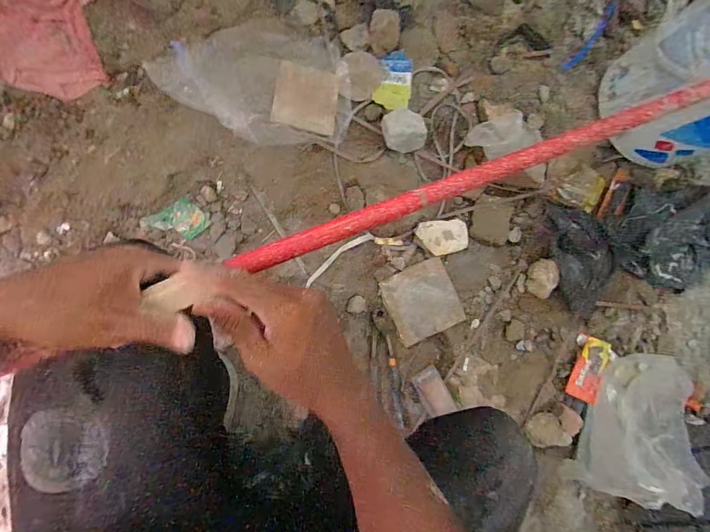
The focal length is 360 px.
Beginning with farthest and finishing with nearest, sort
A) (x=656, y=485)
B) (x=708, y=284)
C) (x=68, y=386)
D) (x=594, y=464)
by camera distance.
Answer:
1. (x=708, y=284)
2. (x=594, y=464)
3. (x=656, y=485)
4. (x=68, y=386)

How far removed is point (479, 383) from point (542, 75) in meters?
0.658

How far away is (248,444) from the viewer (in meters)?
0.339

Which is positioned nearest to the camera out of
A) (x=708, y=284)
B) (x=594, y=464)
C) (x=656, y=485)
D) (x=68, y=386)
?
(x=68, y=386)

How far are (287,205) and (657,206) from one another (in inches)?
31.11

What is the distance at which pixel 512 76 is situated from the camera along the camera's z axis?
752mm

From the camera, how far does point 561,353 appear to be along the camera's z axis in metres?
0.730

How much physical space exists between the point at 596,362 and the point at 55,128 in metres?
1.079

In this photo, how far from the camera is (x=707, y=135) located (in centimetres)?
63.3

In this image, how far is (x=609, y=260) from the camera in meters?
0.733

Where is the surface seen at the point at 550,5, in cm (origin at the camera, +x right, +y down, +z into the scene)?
(41.9, -55.9, 76.3)

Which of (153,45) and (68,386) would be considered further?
(153,45)

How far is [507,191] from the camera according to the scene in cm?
72.3

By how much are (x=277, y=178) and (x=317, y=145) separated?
0.097 metres

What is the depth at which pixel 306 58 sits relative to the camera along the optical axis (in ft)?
2.140

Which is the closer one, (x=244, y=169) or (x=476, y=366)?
(x=244, y=169)

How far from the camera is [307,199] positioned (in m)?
0.668

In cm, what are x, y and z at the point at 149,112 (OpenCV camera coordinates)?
(-34.9, -26.1, 60.3)

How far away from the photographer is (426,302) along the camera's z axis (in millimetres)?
699

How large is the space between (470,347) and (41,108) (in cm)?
86.4

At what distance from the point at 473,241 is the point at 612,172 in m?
0.341

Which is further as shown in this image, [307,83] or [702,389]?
[702,389]

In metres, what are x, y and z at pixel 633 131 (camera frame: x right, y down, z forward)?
(0.566, -0.274, 0.724)
